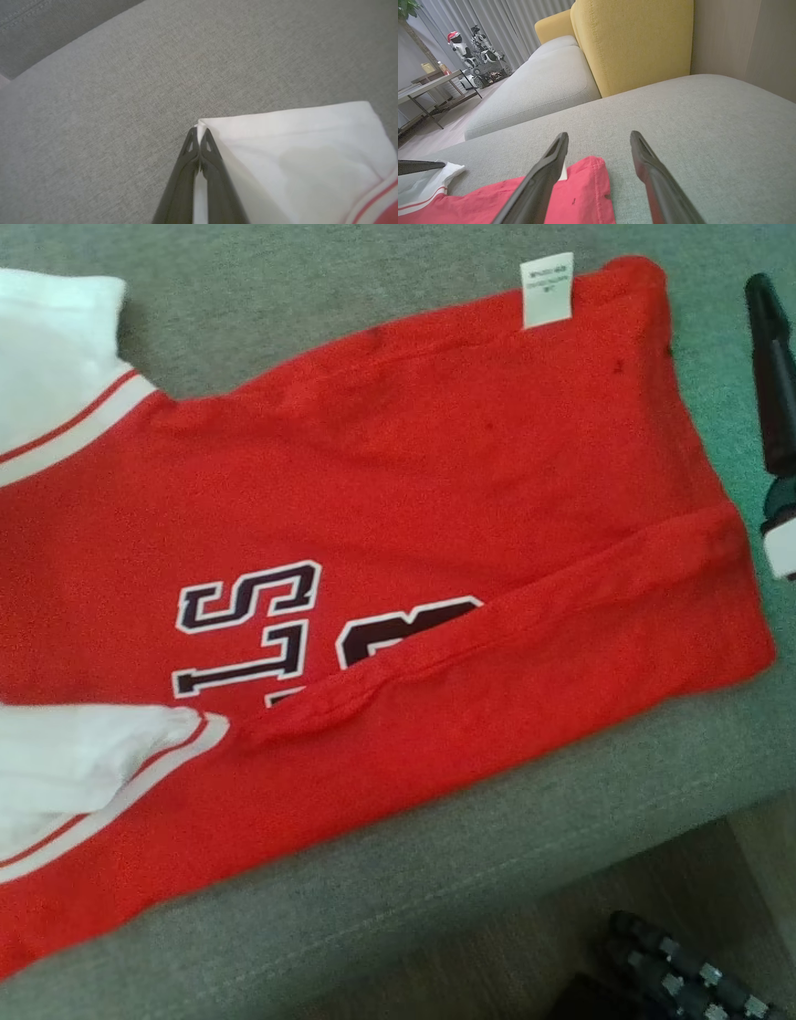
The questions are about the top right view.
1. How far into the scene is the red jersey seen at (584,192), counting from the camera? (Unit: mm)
160 mm.
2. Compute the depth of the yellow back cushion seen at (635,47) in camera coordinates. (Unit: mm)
The camera is 430 mm from the yellow back cushion seen at (635,47).
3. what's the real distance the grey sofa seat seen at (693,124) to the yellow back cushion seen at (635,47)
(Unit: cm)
I get 30.1 cm.
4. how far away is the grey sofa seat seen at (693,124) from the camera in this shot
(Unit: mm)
Its depth is about 226 mm.
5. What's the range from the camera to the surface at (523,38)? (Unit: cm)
I'd say 311.8 cm.
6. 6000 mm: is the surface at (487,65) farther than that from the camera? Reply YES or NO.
NO
